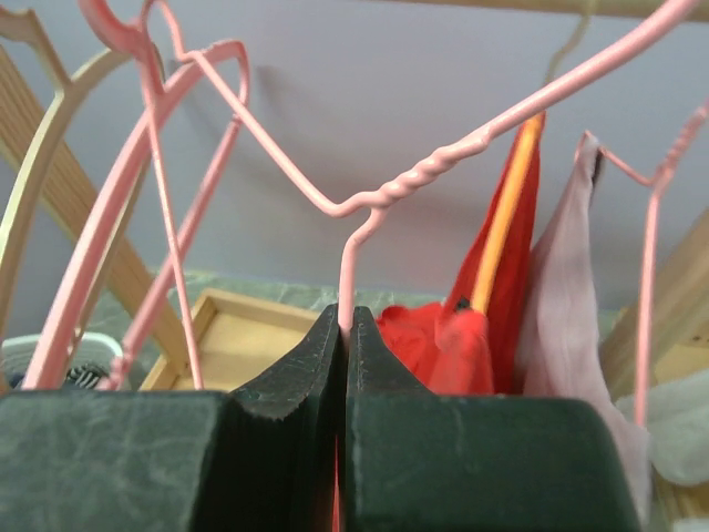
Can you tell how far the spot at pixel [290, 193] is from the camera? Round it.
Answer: Roughly 64 centimetres
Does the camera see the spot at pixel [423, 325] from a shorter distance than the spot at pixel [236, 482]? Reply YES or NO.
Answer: NO
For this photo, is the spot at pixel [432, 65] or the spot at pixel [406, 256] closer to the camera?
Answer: The spot at pixel [432, 65]
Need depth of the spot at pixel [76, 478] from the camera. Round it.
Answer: Roughly 3 centimetres
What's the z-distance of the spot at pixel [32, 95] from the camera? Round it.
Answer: Roughly 35 centimetres
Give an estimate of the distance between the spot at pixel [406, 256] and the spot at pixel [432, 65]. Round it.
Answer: Roughly 31 centimetres
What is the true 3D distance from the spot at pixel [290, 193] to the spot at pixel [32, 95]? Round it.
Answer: Roughly 33 centimetres
